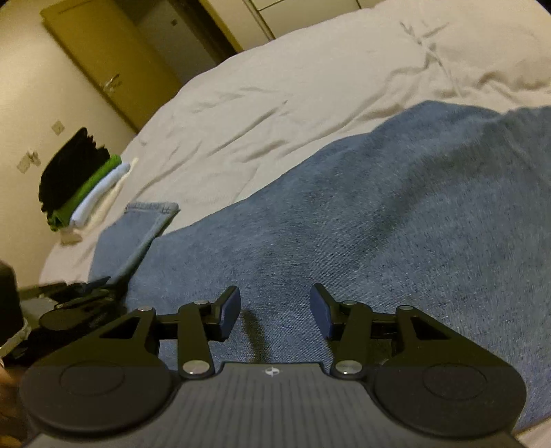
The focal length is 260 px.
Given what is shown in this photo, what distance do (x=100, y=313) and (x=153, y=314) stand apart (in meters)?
0.165

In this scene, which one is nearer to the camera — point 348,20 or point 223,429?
point 223,429

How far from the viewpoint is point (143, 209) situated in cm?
35.6

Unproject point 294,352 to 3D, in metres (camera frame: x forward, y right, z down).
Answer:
(0.143, 0.011, 0.067)

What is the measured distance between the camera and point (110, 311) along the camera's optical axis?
8.34 inches

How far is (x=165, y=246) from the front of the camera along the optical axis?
10.37 inches

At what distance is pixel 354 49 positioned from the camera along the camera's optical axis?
466 millimetres

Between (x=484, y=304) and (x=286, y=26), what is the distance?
2.317m

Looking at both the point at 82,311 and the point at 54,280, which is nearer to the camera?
the point at 82,311

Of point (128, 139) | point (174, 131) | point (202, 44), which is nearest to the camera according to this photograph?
point (174, 131)

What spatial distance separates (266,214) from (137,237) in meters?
0.207

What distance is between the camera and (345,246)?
15.6 cm

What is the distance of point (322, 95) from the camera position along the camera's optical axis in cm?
39.7

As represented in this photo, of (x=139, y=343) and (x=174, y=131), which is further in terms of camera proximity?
(x=174, y=131)

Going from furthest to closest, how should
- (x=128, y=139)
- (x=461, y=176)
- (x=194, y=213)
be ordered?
(x=128, y=139) > (x=194, y=213) > (x=461, y=176)

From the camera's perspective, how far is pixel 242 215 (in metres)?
0.219

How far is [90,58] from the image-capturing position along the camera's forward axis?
51.57 inches

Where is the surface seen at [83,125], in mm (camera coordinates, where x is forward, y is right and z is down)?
(1419, -1433, -829)

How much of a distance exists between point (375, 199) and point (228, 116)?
0.476m

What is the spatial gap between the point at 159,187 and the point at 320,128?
0.310m

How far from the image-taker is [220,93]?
2.116ft

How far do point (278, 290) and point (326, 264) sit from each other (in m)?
0.035

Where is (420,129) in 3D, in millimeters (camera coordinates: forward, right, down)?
(174, 116, -87)
